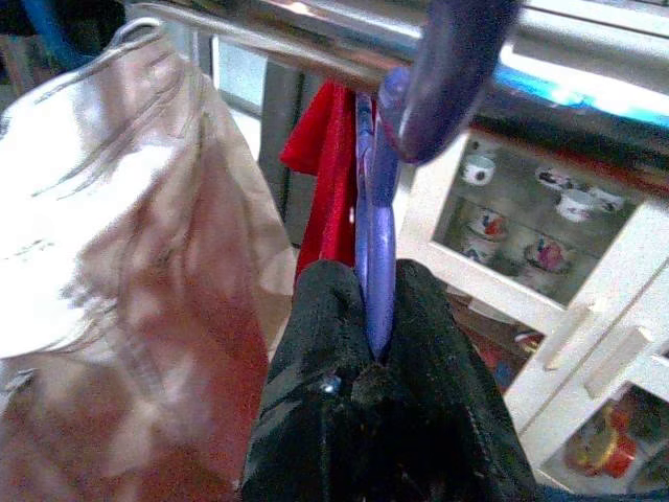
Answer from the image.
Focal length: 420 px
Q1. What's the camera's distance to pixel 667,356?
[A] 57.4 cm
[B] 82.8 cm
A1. [A] 57.4 cm

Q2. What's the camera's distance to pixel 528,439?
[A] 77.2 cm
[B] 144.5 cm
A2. [A] 77.2 cm

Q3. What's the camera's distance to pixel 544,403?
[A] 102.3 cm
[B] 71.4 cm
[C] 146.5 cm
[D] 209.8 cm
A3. [B] 71.4 cm

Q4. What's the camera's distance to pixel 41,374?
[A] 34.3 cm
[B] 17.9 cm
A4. [B] 17.9 cm

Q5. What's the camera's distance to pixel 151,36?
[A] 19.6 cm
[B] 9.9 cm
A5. [A] 19.6 cm

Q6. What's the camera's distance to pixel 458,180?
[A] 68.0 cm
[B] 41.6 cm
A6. [A] 68.0 cm

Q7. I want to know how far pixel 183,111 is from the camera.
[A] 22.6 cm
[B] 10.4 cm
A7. [A] 22.6 cm

